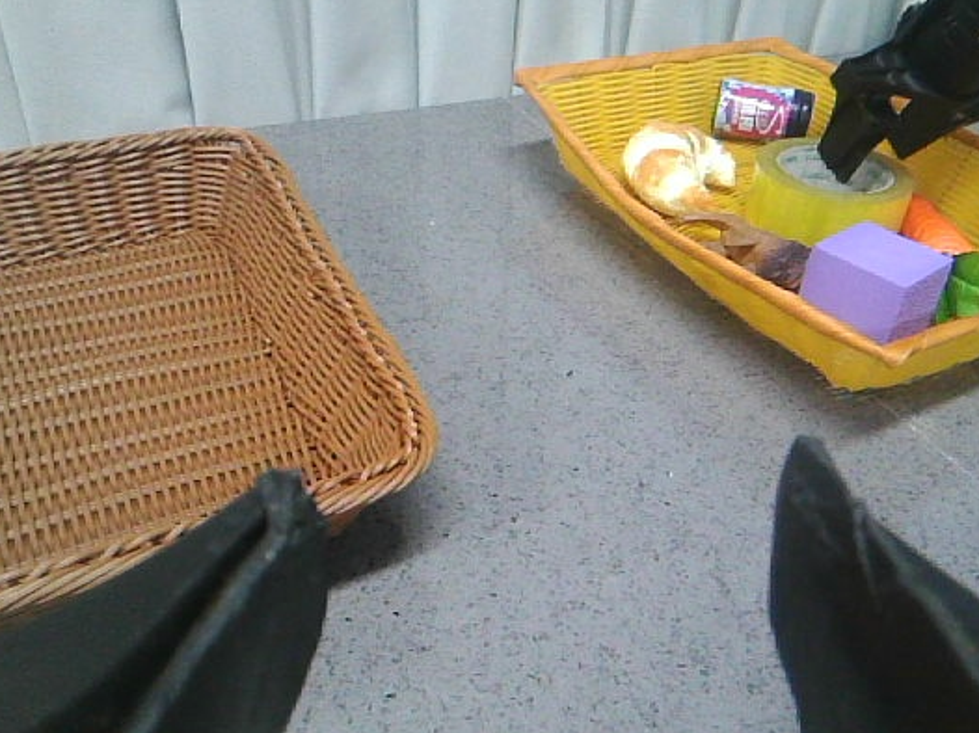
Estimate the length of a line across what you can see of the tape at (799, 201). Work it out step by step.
Actual size ~ 10.3 cm
Opposite edges: (755, 179), (906, 213)
Size in the image = sqrt((906 - 755)**2 + (213 - 179)**2) = 155 px
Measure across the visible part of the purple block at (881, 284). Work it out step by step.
Actual size ~ 8.0 cm
Opposite edges: (812, 252), (935, 309)
Size in the image = sqrt((935 - 812)**2 + (309 - 252)**2) = 136 px
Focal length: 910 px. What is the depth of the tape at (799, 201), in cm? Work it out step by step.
Depth = focal length * actual size / size in the image = 910 * 10.3 / 155 = 60.5 cm
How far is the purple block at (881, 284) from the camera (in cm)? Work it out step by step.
Depth = focal length * actual size / size in the image = 910 * 8.0 / 136 = 53.5 cm
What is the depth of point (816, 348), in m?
0.493
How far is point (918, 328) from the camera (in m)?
0.532
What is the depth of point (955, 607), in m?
0.081
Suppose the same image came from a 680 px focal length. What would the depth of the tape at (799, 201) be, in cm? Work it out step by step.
Depth = focal length * actual size / size in the image = 680 * 10.3 / 155 = 45.2 cm
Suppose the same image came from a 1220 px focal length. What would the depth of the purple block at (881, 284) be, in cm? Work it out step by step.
Depth = focal length * actual size / size in the image = 1220 * 8.0 / 136 = 71.8 cm
